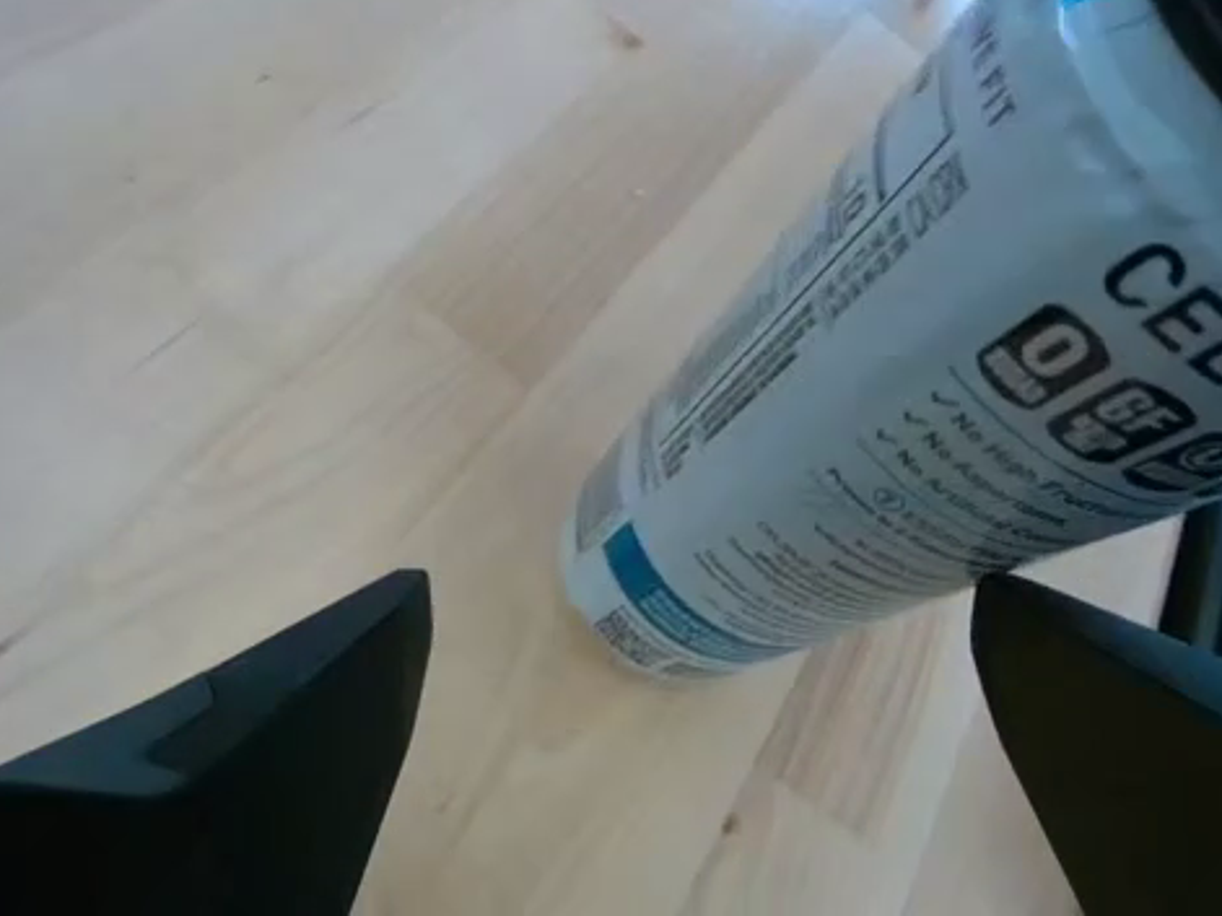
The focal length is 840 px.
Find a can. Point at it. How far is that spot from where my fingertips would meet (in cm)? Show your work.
Where the fingertips would meet: pixel (692, 603), depth: about 11.0 cm
Can: pixel (1083, 317), depth: about 7.3 cm
Forward = object depth - fingertip depth = 7.3 - 11.0 = -3.7 cm
Right of the fingertips: about 3.1 cm
Down from the fingertips: about -3.1 cm
Straight-line distance = sqrt(forward^2 + right^2 + down^2) = sqrt((-3.7)^2 + 3.1^2 + (-3.1)^2) = 5.7 cm
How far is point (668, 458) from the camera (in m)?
0.135
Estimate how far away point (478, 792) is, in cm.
16.8
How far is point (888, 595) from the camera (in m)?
0.118
